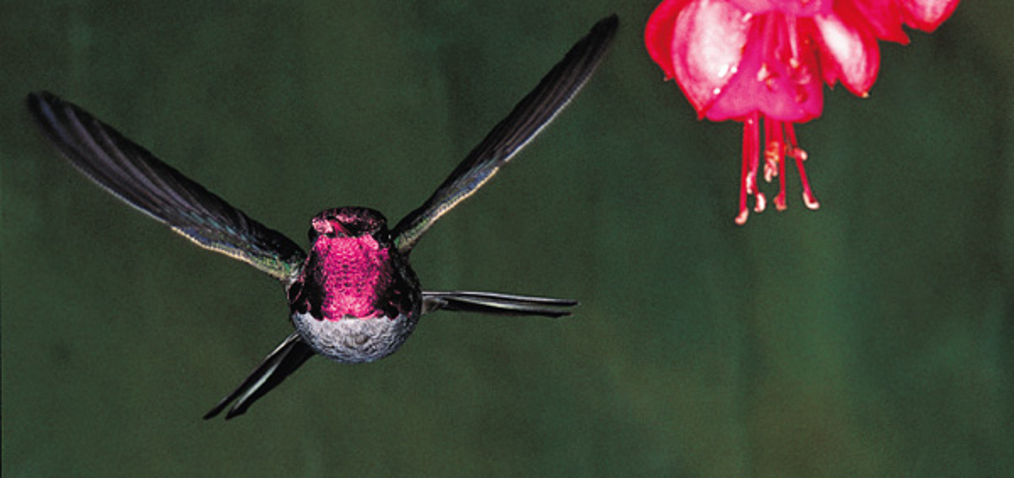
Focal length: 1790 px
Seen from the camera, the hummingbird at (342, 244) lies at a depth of 30.4 cm.
